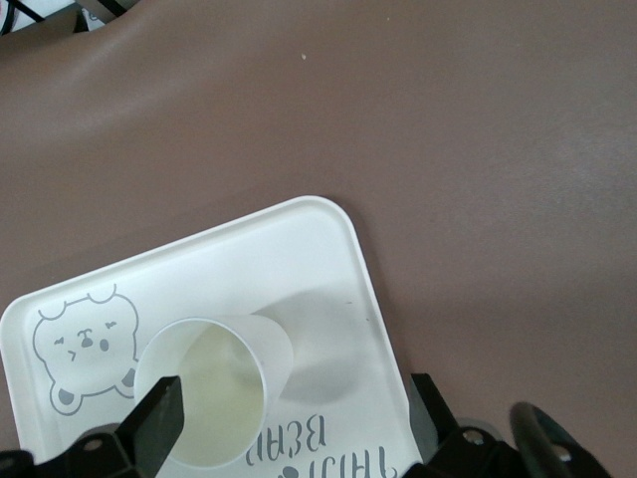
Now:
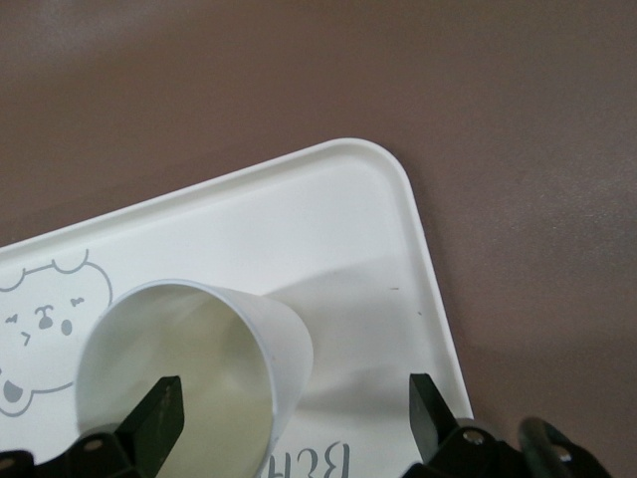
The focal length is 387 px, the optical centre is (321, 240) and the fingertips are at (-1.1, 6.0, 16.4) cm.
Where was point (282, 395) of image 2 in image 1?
[270, 385]
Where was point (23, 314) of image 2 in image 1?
[68, 336]
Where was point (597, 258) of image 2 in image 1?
[488, 273]
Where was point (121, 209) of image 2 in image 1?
[139, 254]
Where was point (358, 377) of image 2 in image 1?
[327, 368]
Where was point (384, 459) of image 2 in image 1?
[349, 424]
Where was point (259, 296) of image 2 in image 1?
[250, 314]
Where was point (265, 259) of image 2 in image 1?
[252, 285]
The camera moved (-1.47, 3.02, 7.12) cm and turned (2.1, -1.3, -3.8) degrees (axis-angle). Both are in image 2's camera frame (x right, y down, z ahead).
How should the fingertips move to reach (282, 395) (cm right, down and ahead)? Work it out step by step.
Same point in image 1: (270, 385)
Lens distortion: small
Without the rotation = (270, 385) rotated by (-2.1, 1.3, 3.8) degrees = (268, 397)
Shift in x = 268 - 282 = -14 px
Pixels from centre = 268 - 321 = -53 px
Depth = (focal length * move right - pixels from centre * move ahead) / shift = (387 * (-1.47) - (-53) * 7.12) / (-14) = (-568.89 - (-377.36)) / (-14) = -191.53 / (-14) = 13.7 cm
Right of the camera = (x - centre x) * depth / focal length = (282 - 321) * 13.7 / 387 = -1.4 cm
Down from the camera = (y - centre y) * depth / focal length = (395 - 240) * 13.7 / 387 = 5.5 cm
From the fingertips = (right, down, depth) - fingertips = (-1.4, 5.5, 13.7) - (-1.1, 6.0, 16.4) = (-0.3, -0.5, -2.7) cm
Between the fingers? maybe
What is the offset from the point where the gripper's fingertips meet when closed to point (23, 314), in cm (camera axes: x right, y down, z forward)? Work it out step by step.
Same point in image 1: (68, 336)
Lens distortion: small
Without the rotation = (68, 336) rotated by (-2.1, 1.3, 3.8) degrees = (72, 333)
Shift in x = 72 - 23 = 49 px
Pixels from centre = 72 - 321 = -249 px
Depth = (focal length * move right - pixels from centre * move ahead) / shift = (387 * (-1.47) - (-249) * 7.12) / 49 = (-568.89 - (-1772.88)) / 49 = 1203.99 / 49 = 24.6 cm
Right of the camera: about -19.2 cm
Down from the camera: about 4.7 cm
From the fingertips = (right, down, depth) - fingertips = (-19.2, 4.7, 24.6) - (-1.1, 6.0, 16.4) = (-18.1, -1.3, 8.2) cm
Between the fingers? no
